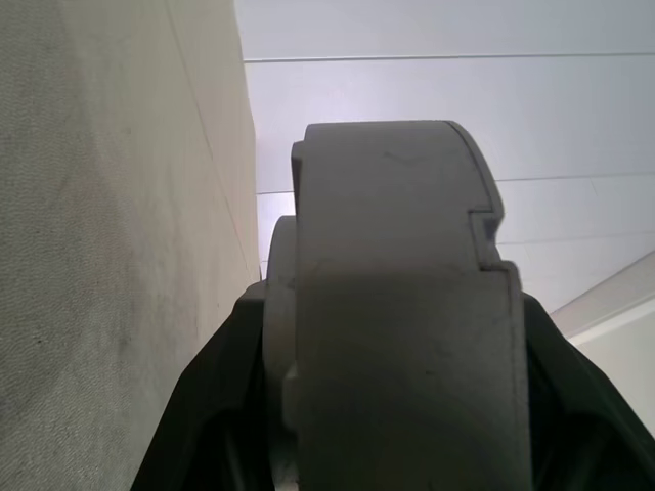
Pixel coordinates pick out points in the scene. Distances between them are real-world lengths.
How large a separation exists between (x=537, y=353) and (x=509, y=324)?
0.013 metres

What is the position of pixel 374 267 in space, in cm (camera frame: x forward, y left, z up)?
(6.3, -0.7, -0.3)

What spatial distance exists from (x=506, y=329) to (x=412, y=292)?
0.015 metres

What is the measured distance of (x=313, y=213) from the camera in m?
0.067

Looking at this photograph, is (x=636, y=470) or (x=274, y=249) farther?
(x=274, y=249)

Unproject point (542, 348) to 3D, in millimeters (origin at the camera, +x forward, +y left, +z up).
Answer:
(69, -37, -18)

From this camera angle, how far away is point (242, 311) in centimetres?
7.7

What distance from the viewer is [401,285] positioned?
6.2cm

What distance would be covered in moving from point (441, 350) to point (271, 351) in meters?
0.028

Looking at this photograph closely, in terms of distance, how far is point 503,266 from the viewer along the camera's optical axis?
63 millimetres

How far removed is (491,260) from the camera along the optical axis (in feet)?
0.208

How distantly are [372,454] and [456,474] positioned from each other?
0.012 metres

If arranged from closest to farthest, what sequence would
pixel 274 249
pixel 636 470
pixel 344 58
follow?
pixel 636 470 → pixel 274 249 → pixel 344 58

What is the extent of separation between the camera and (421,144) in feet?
0.247

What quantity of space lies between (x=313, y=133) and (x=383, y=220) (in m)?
0.025

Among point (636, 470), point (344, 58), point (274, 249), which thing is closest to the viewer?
point (636, 470)

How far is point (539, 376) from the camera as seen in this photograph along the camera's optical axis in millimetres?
66

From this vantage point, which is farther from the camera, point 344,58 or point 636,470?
point 344,58

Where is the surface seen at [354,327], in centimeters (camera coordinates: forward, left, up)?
(6.1, -0.4, -1.2)

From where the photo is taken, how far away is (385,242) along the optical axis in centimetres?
6.5

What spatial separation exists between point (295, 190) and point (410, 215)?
2.2 cm

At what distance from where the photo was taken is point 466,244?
64 mm

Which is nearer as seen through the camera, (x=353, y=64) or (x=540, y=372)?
(x=540, y=372)
